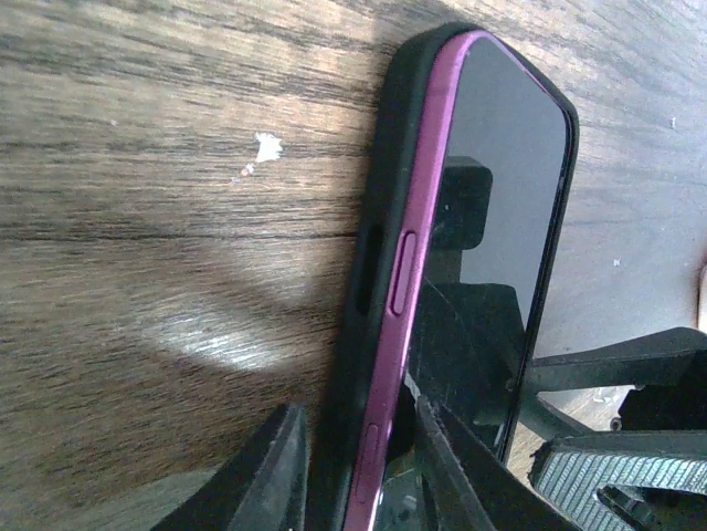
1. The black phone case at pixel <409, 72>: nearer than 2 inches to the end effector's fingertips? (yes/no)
No.
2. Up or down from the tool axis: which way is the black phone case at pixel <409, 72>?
Up.
